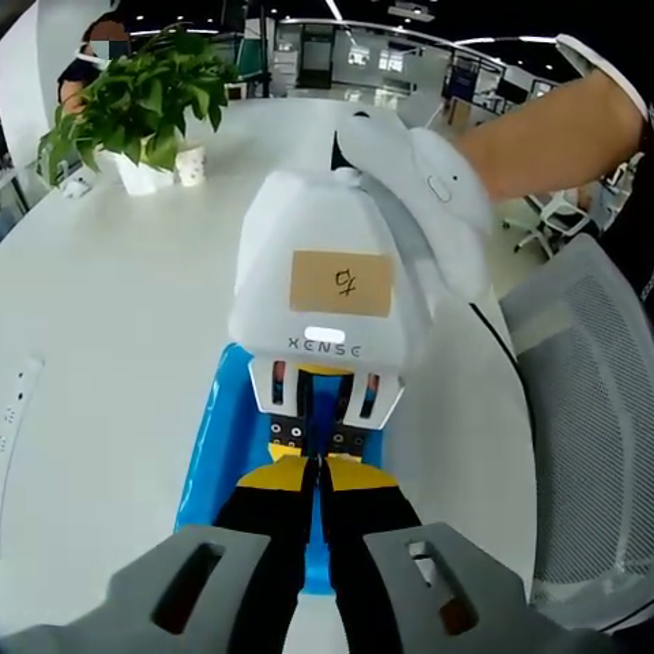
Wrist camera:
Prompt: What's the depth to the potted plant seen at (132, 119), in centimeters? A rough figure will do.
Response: Maybe 30cm.

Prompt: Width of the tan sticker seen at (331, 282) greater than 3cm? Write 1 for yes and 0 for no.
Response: 0

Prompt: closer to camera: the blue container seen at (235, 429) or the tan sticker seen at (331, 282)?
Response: The tan sticker is closest.

